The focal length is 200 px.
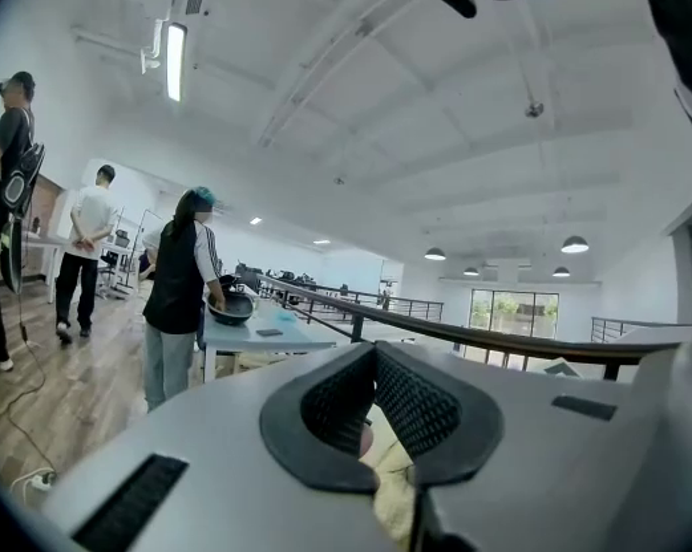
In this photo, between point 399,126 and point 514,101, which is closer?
point 514,101

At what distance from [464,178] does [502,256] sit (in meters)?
3.58

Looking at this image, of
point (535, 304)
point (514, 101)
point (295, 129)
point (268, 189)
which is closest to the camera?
point (514, 101)

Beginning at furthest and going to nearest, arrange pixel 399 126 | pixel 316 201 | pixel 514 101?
pixel 316 201, pixel 399 126, pixel 514 101

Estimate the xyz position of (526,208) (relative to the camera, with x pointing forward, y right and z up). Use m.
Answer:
(3.419, 4.239, 1.487)

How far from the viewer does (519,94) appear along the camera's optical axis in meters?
1.27

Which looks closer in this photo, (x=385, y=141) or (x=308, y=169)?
(x=385, y=141)

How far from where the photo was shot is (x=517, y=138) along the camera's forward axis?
6.359ft

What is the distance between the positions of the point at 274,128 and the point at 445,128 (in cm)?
277.0

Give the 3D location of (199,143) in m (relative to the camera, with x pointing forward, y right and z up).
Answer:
(2.621, -2.572, 2.124)

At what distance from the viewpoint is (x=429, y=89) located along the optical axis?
5.585ft

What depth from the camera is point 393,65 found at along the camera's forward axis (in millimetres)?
1497

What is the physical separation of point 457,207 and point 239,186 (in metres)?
4.87

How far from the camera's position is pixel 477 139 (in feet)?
7.52

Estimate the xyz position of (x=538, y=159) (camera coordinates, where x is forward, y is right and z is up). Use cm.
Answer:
(210.0, 322.7, 189.7)

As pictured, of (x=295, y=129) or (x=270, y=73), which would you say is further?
(x=295, y=129)

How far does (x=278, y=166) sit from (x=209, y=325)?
344.1 cm

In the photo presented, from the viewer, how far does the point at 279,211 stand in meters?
3.77

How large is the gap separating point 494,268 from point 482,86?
561.2 centimetres

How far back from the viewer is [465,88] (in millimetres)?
1517

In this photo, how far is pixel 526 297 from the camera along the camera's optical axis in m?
4.97

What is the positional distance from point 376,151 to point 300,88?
1.77 m

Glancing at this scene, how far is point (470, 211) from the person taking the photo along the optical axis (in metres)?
4.32
